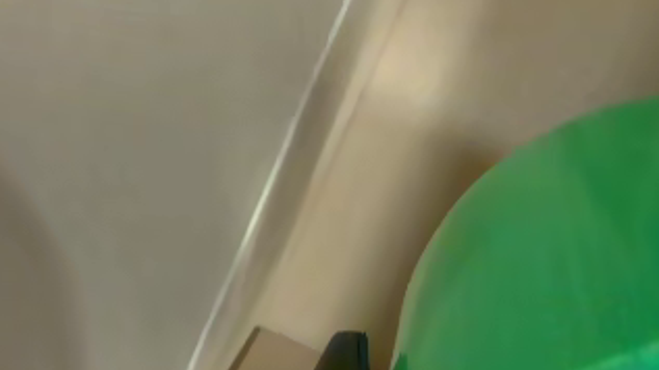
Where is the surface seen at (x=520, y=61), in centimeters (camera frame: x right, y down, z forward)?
(6.5, -4.2, 22.1)

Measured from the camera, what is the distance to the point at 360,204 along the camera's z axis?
250mm

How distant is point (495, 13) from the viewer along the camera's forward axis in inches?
8.55

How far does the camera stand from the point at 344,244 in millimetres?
256

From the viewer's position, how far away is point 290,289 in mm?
267

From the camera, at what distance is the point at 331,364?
8.4cm

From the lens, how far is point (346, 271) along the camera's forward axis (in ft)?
0.85

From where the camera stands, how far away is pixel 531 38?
0.714 feet

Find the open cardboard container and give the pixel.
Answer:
[165, 63]

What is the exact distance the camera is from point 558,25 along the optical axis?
0.21 metres
